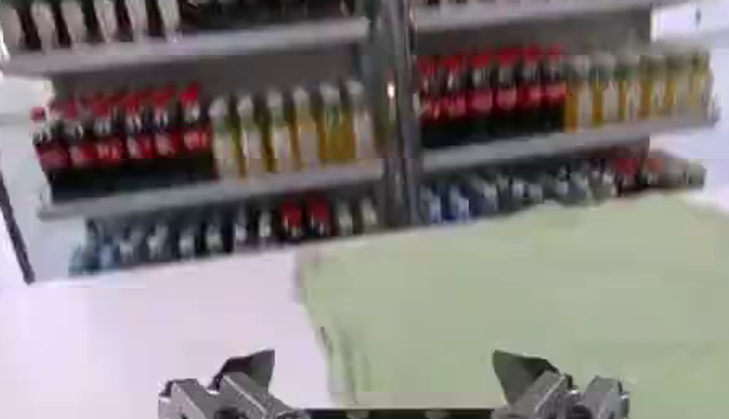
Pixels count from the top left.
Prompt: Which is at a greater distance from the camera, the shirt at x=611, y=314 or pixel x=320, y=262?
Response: pixel x=320, y=262

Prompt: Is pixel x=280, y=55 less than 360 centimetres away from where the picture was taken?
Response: Yes

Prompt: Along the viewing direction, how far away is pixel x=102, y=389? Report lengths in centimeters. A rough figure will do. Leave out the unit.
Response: 45

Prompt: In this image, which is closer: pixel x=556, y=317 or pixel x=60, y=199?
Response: pixel x=556, y=317

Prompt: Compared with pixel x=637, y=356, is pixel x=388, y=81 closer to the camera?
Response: No

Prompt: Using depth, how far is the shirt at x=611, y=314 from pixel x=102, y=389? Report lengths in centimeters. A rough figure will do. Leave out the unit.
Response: 46

